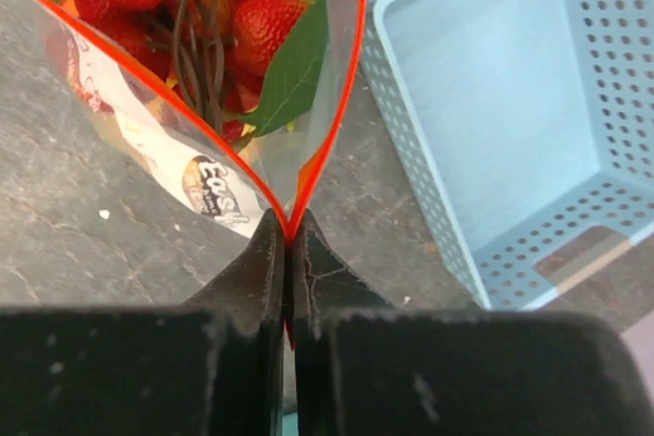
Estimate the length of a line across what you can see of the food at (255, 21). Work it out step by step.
Actual span: about 2.1 cm
Edge pixels: (237, 9), (284, 40)
Span in the image = sqrt((284 - 237)^2 + (40 - 9)^2) = 56 px
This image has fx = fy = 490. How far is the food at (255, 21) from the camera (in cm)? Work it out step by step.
Distance from the camera = focal length * actual span / span in the image = 490 * 2.1 / 56 = 18.4 cm
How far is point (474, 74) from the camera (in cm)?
42.0
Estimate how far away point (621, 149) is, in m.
0.46
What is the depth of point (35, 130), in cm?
33.8
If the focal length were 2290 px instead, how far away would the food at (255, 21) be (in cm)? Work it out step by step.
Distance from the camera = focal length * actual span / span in the image = 2290 * 2.1 / 56 = 85.9 cm
